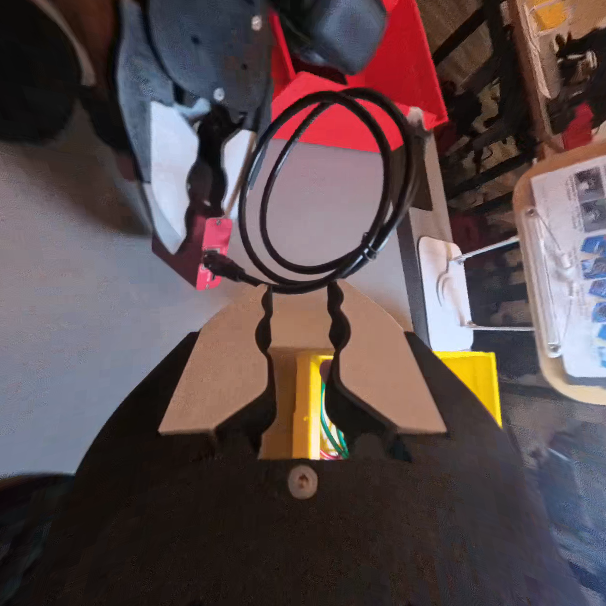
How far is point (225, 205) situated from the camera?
0.19 metres

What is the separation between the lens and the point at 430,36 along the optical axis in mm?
2385

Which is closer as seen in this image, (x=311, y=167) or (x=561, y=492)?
(x=311, y=167)

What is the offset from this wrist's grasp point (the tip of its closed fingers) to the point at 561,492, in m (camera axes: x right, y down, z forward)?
(1.598, 1.179, 1.424)

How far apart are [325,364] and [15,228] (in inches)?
12.06

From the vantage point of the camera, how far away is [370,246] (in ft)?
0.44

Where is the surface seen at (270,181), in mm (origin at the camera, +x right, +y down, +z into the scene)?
(-26, -97, 203)

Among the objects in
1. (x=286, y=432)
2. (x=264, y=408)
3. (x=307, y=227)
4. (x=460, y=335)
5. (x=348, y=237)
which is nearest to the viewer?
(x=264, y=408)

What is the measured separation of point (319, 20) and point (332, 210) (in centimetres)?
29.2

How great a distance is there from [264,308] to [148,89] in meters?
0.12

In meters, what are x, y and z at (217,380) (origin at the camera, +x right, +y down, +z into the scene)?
(-0.025, 0.023, 0.075)

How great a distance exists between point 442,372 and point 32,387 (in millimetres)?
261

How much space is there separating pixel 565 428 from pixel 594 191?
2.31 meters

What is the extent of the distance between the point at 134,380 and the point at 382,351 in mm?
219

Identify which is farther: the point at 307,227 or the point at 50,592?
the point at 307,227

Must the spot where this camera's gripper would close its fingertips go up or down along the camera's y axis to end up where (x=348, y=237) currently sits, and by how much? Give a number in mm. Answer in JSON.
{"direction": "up", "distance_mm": 90}

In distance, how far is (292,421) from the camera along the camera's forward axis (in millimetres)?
292

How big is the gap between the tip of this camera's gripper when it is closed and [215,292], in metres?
0.15

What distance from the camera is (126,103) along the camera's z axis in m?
0.12

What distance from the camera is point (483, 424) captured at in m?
0.06

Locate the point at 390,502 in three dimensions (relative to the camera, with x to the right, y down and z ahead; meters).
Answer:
(0.016, 0.037, 0.047)

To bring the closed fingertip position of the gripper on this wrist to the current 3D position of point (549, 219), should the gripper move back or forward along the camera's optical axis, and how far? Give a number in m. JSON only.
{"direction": "forward", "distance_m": 0.211}

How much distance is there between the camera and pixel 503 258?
202.1 centimetres

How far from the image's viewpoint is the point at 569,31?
4.235 feet

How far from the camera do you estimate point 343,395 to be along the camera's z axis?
7.1 cm

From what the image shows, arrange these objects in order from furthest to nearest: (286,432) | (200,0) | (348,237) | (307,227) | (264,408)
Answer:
(348,237) → (307,227) → (286,432) → (200,0) → (264,408)

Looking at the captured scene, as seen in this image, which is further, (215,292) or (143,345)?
(215,292)
